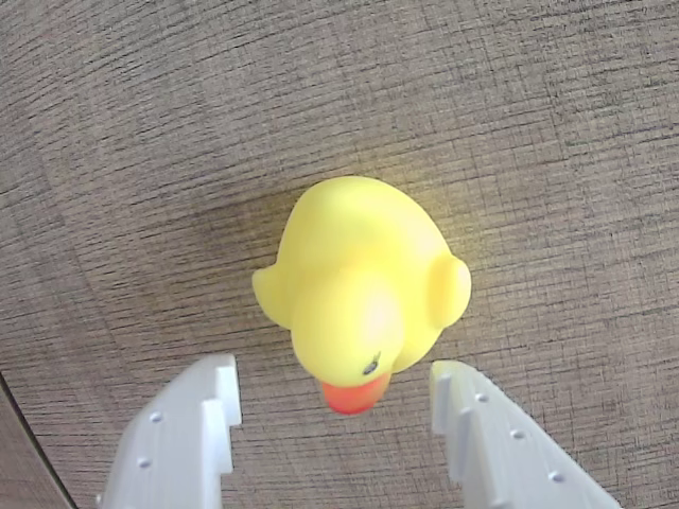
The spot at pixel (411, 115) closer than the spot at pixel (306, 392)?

Yes

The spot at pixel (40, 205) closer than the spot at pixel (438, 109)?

No

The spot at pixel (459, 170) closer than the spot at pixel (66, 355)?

Yes

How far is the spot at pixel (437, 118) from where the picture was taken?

10.0 cm

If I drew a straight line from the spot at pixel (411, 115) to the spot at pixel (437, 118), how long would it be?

0.5 cm

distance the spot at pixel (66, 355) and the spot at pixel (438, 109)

12.4 cm

